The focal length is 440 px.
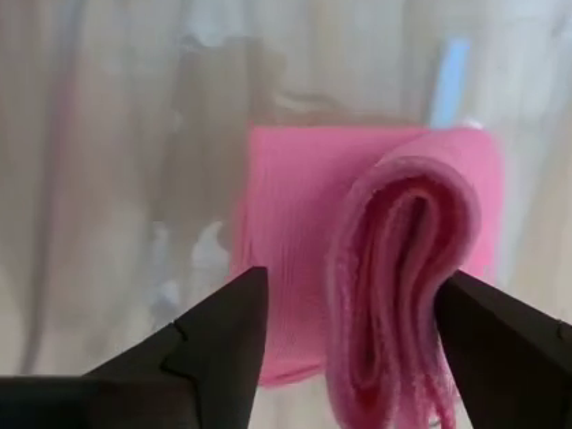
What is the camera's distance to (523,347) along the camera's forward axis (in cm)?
6.9

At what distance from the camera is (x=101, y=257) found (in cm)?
16.4

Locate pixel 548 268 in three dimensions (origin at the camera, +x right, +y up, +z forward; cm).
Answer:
(12.2, -2.5, 19.8)

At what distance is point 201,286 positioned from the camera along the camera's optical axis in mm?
173

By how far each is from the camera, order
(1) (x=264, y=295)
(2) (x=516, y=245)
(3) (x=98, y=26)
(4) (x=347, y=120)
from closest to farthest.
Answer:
(1) (x=264, y=295) < (3) (x=98, y=26) < (4) (x=347, y=120) < (2) (x=516, y=245)

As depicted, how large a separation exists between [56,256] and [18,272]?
0.014 meters

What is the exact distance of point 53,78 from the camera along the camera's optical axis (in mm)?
146

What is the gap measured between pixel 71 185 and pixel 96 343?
61mm

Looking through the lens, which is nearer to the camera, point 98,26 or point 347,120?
point 98,26

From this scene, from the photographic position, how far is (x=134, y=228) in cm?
16.3

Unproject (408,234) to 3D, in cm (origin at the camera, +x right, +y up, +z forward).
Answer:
(3.0, -0.5, 10.7)

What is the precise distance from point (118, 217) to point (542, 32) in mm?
178

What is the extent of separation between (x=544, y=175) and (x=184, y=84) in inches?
6.02

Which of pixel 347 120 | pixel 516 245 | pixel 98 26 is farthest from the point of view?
pixel 516 245

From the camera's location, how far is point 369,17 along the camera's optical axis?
0.512 feet

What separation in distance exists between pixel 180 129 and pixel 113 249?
0.164 ft

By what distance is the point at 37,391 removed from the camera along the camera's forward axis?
3.6 cm

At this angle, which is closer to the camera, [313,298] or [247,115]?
[313,298]

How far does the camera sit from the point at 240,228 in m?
0.167

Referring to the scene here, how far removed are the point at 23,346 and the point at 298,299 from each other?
11.1cm

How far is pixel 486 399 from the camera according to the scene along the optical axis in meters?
0.082

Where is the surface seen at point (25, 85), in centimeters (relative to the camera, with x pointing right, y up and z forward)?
(-8.3, 4.1, 14.5)

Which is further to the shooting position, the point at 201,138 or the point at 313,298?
the point at 201,138
